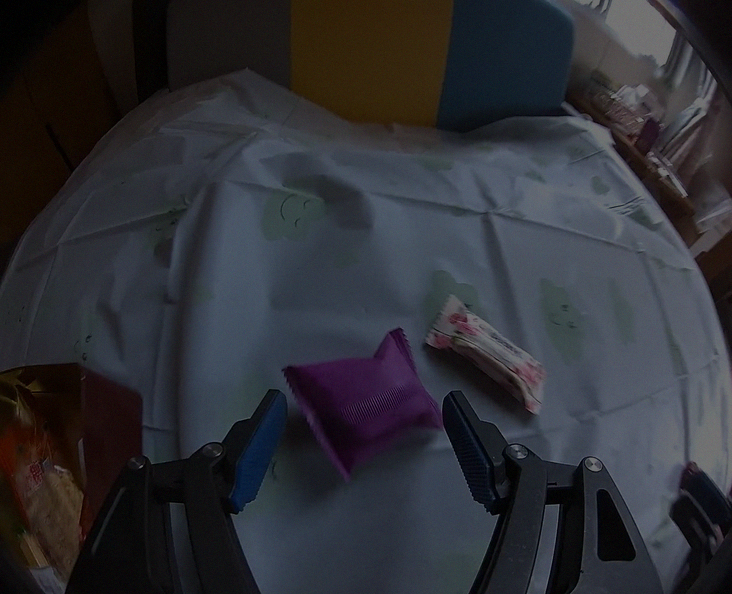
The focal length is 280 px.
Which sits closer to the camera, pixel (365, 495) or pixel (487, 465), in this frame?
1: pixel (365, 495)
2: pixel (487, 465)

2: pixel (487, 465)

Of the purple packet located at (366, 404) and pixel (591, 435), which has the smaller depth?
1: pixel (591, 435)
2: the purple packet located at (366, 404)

2: the purple packet located at (366, 404)

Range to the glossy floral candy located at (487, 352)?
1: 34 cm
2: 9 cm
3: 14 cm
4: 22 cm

3: 14 cm

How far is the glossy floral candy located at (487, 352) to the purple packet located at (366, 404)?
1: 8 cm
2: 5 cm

1: 8 cm

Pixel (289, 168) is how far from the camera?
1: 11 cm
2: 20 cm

2: 20 cm

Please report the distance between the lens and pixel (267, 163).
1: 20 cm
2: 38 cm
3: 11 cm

1: 20 cm

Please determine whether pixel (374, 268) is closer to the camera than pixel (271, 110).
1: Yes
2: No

1: Yes

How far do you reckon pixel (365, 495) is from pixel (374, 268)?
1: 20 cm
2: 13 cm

2: 13 cm

